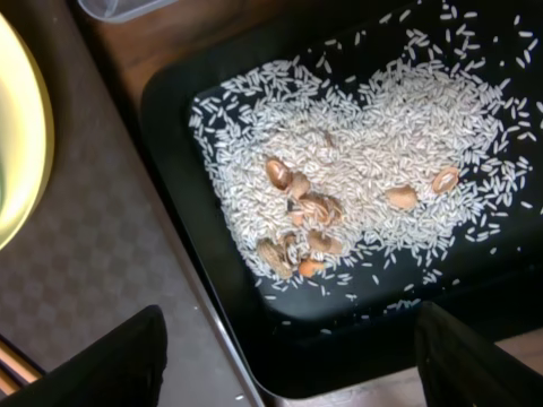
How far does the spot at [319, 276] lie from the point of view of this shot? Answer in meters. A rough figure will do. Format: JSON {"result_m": 0.23}
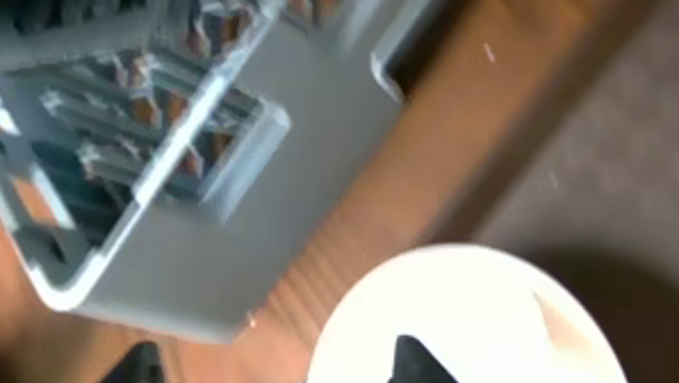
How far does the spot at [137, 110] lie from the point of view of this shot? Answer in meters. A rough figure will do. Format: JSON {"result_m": 0.46}
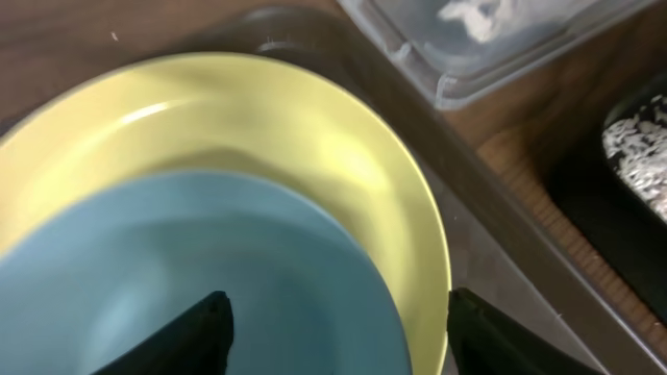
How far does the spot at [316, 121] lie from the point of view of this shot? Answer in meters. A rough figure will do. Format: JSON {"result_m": 0.16}
